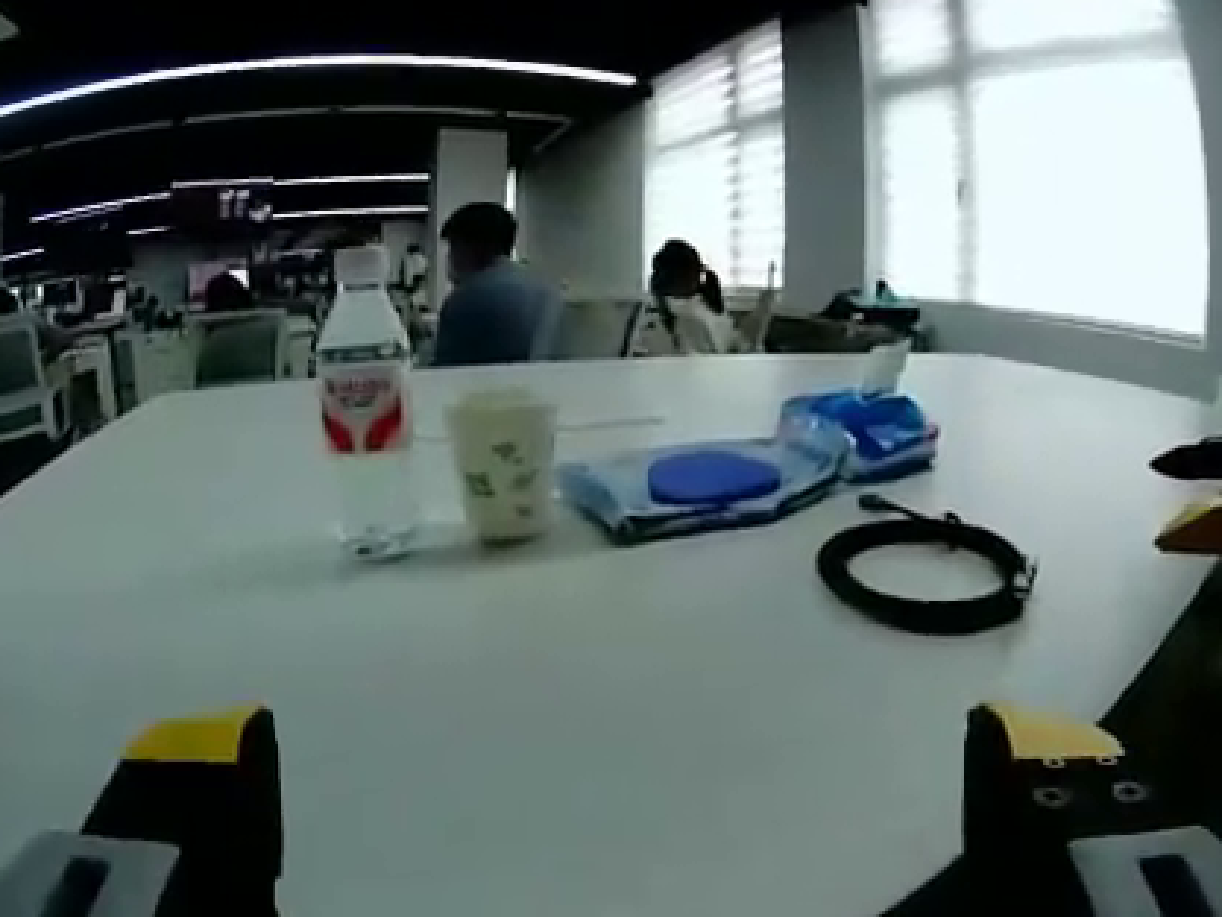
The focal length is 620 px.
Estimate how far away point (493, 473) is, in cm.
35.5
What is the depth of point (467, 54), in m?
3.838
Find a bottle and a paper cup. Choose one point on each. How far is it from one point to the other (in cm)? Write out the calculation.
Bottle: at (364, 358), depth ~ 31.1 cm
Paper cup: at (502, 432), depth ~ 34.8 cm
Gap across the image ~ 8.0 cm
Depth gap = 34.8 - 31.1 = 3.7 cm
Distance = sqrt(gap across the image**2 + depth gap**2) = sqrt(8.0**2 + 3.7**2) = 8.8 cm
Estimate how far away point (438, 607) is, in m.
0.292
